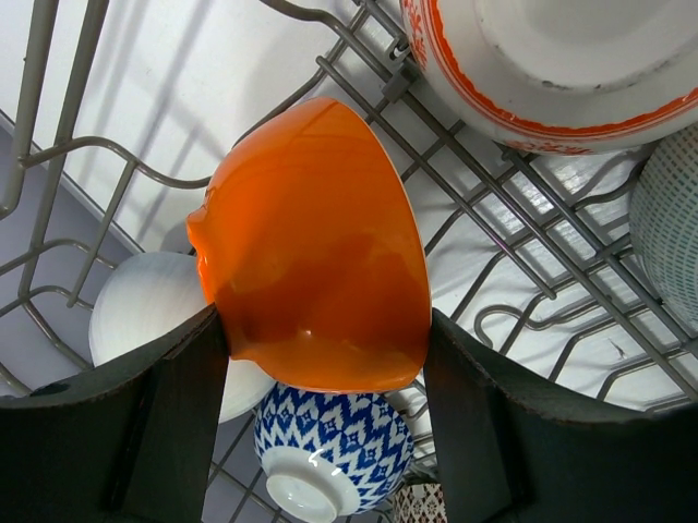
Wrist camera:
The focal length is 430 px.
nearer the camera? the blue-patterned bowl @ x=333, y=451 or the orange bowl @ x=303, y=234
The orange bowl.
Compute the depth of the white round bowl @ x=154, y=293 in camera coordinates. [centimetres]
21.8 cm.
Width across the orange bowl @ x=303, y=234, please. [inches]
2.7 in.
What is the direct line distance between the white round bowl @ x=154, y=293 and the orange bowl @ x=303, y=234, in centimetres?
13.6 cm.
